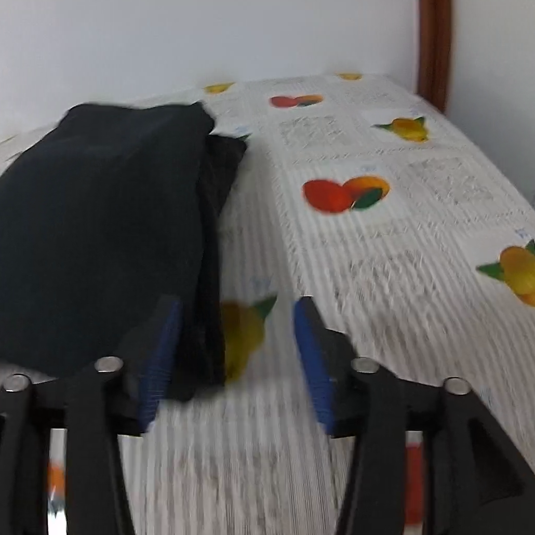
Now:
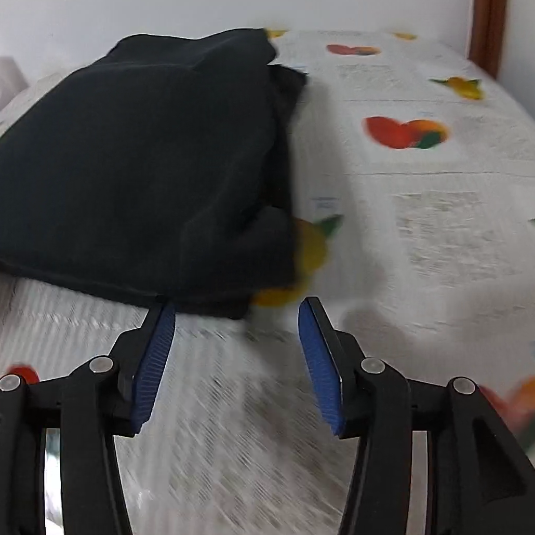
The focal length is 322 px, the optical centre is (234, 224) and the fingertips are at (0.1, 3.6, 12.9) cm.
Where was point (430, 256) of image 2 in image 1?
[367, 326]
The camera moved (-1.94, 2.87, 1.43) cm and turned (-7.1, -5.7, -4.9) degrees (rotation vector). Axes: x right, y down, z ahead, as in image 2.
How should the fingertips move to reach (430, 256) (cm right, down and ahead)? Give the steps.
In image 1: (367, 326)
Lens distortion: too large to triangulate
Estimated depth ~ 15.3 cm
Right of the camera ~ 10.8 cm
Down from the camera ~ 1.8 cm
Offset = (right, down, depth) - fingertips = (10.8, 1.8, 15.3) - (0.1, 3.6, 12.9) = (10.7, -1.8, 2.4) cm
Between the fingers? no
